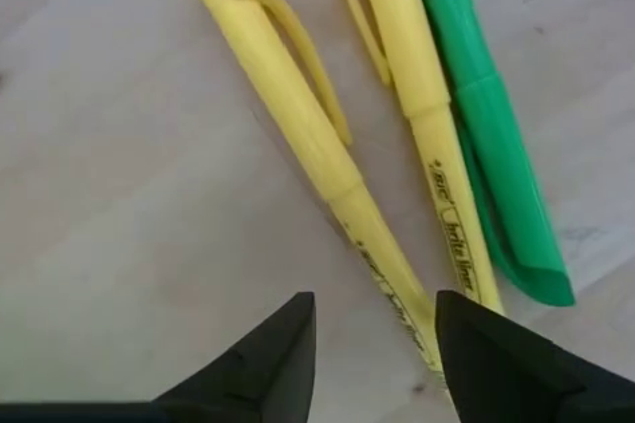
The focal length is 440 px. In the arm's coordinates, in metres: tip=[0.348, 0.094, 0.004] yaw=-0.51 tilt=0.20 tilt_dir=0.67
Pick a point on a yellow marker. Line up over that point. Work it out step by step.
Yellow marker: at (324, 145)
Spot straight below the gripper: (361, 287)
Error right in the picture: about -0.010 m
Error up in the picture: about 0.040 m
Picture right, in the arm's axes = (cos(yaw), sin(yaw)) = (cos(-0.51), sin(-0.51)) = (0.873, -0.488)
Picture up, in the arm's axes = (-sin(yaw), cos(yaw)) = (0.488, 0.873)
Move = error right * picture right + error up * picture up = -0.010 * (0.873, -0.488) + 0.040 * (0.488, 0.873) = (0.011, 0.040) m
New position = tip + move = (0.348, 0.094) + (0.011, 0.040) = (0.359, 0.134) m
Distance to move = sqrt(0.011^2 + 0.040^2) = 0.041 m
Lined up before moving (within 0.02 m)? 0.041 >= 0.02, so no
